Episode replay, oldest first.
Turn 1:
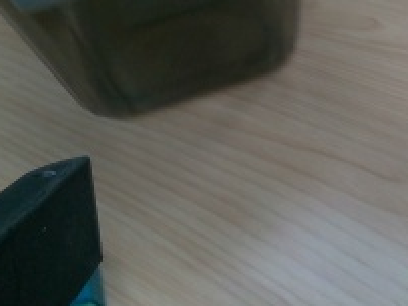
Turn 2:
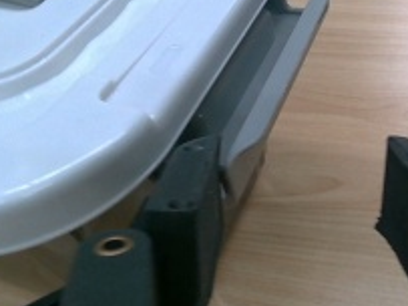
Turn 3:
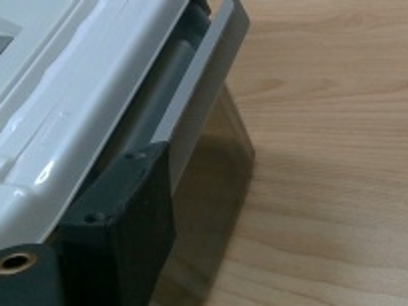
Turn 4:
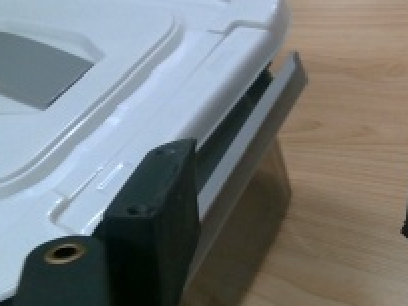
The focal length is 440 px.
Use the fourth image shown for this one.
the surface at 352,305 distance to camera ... 20.7 centimetres
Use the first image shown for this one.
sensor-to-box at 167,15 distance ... 19.5 centimetres
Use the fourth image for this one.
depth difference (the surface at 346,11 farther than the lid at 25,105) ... 17.5 centimetres
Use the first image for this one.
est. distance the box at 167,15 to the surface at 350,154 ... 10.5 centimetres
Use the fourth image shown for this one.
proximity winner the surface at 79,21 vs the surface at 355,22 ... the surface at 79,21
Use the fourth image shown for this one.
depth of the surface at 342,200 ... 24.6 centimetres
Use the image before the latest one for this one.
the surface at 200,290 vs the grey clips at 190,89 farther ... the surface at 200,290
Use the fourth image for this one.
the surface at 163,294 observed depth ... 7.7 centimetres
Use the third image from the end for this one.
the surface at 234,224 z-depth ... 22.8 centimetres
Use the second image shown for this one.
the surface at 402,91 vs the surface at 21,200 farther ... the surface at 402,91
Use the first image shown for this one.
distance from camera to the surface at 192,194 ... 20.8 centimetres
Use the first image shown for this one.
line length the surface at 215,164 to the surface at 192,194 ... 1.9 centimetres
